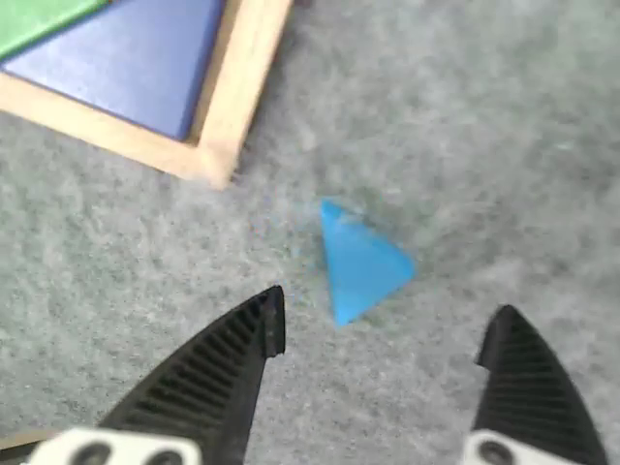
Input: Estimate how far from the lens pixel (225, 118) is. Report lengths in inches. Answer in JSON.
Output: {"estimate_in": 4.7}
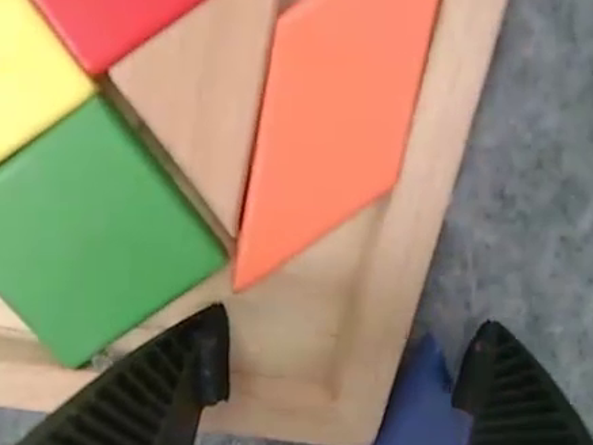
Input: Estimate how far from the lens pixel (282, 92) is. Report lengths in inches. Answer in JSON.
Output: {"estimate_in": 4.0}
